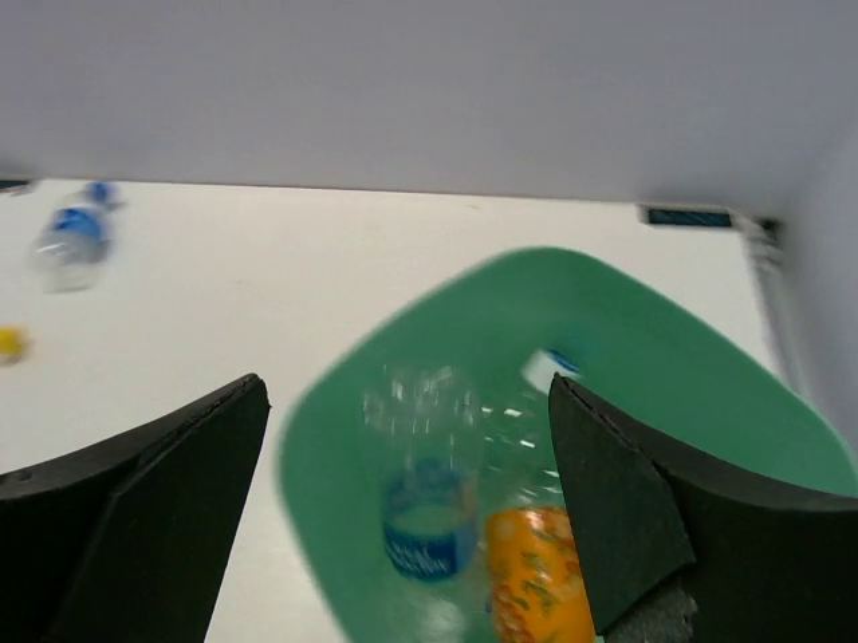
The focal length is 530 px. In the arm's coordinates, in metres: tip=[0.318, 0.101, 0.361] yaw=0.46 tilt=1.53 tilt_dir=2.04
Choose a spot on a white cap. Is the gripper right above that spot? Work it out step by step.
White cap: at (538, 362)
Where the gripper would land: (461, 604)
Error right in the picture ~ 0.057 m
Error up in the picture ~ 0.100 m
Picture right, in the arm's axes = (cos(yaw), sin(yaw)) = (cos(0.46), sin(0.46)) = (0.896, 0.444)
Picture up, in the arm's axes = (-sin(yaw), cos(yaw)) = (-0.444, 0.896)
Move = error right * picture right + error up * picture up = 0.057 * (0.896, 0.444) + 0.100 * (-0.444, 0.896) = (0.007, 0.115) m
New position = tip + move = (0.318, 0.101) + (0.007, 0.115) = (0.325, 0.216) m
Length of the move = sqrt(0.007**2 + 0.115**2) = 0.115 m
Lined up (within 0.02 m)? 0.115 >= 0.02, so no
